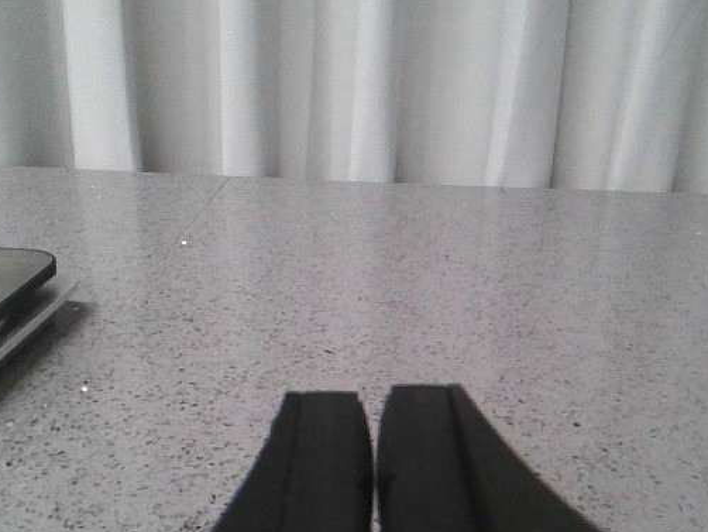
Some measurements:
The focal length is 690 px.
Operator: distance camera the spot at pixel (303,436)
Robot: 0.091 m
Operator: Which of the two, the spot at pixel (200,467) or the spot at pixel (586,353), is further from the camera?
Robot: The spot at pixel (586,353)
Operator: How far is the spot at pixel (277,521) from where the picture was taken?
Robot: 0.074 m
Operator: Does the spot at pixel (229,518) fall at a range of less than 0.04 m from the camera? Yes or no?
Robot: No
Operator: Compute the depth of the spot at pixel (601,271) in camera coordinates.
Robot: 0.489 m
Operator: Next, the distance between the spot at pixel (277,521) and the spot at pixel (586,353).
Robot: 0.330 m
